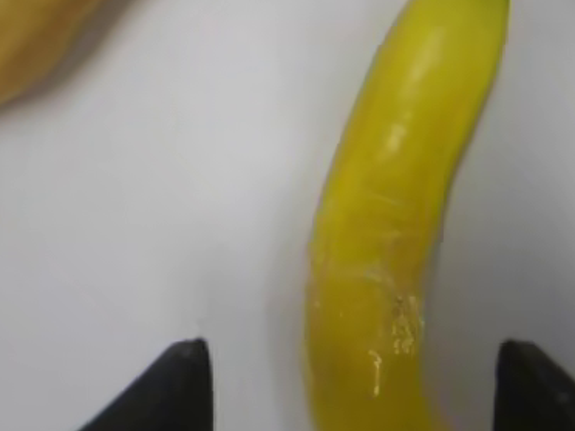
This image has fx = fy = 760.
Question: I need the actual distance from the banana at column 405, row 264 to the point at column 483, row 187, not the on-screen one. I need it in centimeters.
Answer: 3.9

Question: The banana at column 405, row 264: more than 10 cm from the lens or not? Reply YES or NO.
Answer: YES

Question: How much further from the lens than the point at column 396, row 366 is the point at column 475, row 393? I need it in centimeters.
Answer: 2.9

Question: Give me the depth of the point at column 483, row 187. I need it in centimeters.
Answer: 19.7

